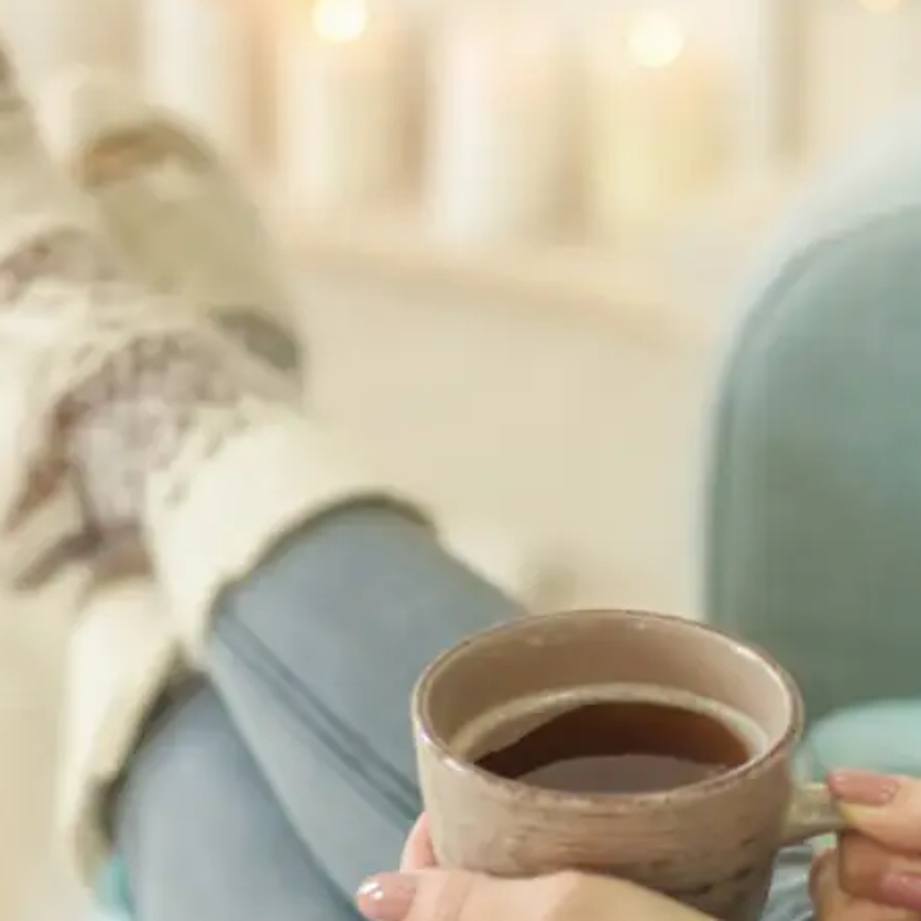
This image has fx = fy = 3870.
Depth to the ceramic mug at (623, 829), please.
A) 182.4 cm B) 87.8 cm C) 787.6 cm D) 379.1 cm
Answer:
B
